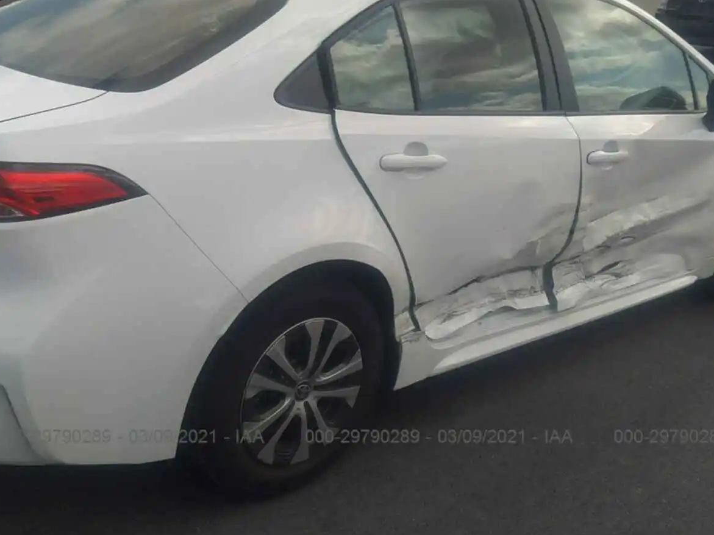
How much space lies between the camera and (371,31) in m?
3.11

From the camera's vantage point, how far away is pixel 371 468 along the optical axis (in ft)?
10.8

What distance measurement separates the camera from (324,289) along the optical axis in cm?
286

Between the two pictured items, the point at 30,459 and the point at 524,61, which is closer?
the point at 30,459

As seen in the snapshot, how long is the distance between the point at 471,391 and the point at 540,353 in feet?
1.80

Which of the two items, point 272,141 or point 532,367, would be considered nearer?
point 272,141

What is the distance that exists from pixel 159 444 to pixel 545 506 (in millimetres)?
1309

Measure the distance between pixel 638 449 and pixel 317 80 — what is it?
1.82 meters

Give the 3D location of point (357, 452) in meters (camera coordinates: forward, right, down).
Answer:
(3.38, 0.00, 0.65)

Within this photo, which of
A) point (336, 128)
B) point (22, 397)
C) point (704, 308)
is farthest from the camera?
point (704, 308)

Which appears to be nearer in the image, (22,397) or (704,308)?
(22,397)

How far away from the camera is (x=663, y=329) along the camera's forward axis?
15.5 ft

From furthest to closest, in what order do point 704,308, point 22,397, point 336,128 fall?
point 704,308 > point 336,128 > point 22,397

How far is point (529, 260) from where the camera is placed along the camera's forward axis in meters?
3.66

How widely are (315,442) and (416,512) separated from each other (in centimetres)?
39

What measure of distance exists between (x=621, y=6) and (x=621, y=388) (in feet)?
5.32

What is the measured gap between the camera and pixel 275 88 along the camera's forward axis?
2781mm

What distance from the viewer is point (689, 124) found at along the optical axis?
14.1 ft

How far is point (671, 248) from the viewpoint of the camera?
14.4 ft

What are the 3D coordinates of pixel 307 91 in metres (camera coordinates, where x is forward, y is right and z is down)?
(2.86, -0.15, -0.54)

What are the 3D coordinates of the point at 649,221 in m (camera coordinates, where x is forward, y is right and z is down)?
(4.15, 1.24, -0.20)

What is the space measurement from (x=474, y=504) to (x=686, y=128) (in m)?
2.07

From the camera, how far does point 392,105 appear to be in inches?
122
